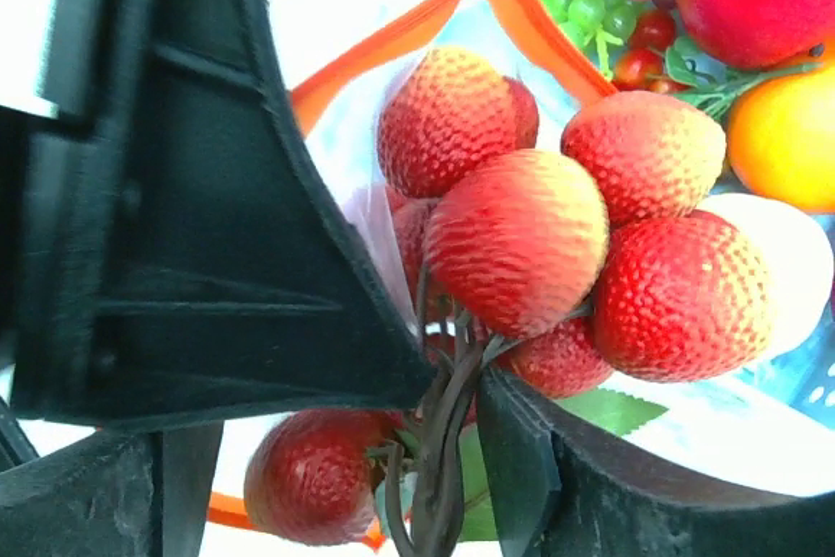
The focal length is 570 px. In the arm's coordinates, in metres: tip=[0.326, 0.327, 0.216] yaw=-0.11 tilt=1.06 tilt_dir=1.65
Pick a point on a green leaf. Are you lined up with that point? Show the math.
Green leaf: at (480, 520)
Going straight down, the gripper lands at: (350, 376)
Error right in the picture ≈ 0.030 m
Error up in the picture ≈ -0.038 m
Picture right, in the arm's axes = (cos(yaw), sin(yaw)) = (cos(-0.11), sin(-0.11)) = (0.994, -0.110)
Picture up, in the arm's axes = (-sin(yaw), cos(yaw)) = (0.110, 0.994)
Move = error right × picture right + error up × picture up = 0.030 × (0.994, -0.110) + (-0.038) × (0.110, 0.994) = (0.026, -0.041) m
New position = tip + move = (0.326, 0.327) + (0.026, -0.041) = (0.352, 0.286) m
Length of the move = √(0.026² + (-0.041)²) = 0.049 m
Lined up (within 0.02 m)? 0.049 ≥ 0.02, so no
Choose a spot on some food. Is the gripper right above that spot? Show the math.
Food: at (651, 149)
Going straight down, the gripper lands at: (350, 376)
Error right in the picture ≈ 0.076 m
Error up in the picture ≈ 0.052 m
Picture right, in the arm's axes = (cos(yaw), sin(yaw)) = (cos(-0.11), sin(-0.11)) = (0.994, -0.110)
Picture up, in the arm's axes = (-sin(yaw), cos(yaw)) = (0.110, 0.994)
Move = error right × picture right + error up × picture up = 0.076 × (0.994, -0.110) + 0.052 × (0.110, 0.994) = (0.081, 0.043) m
New position = tip + move = (0.326, 0.327) + (0.081, 0.043) = (0.407, 0.370) m
Length of the move = √(0.081² + 0.043²) = 0.092 m
Lined up (within 0.02 m)? 0.092 ≥ 0.02, so no
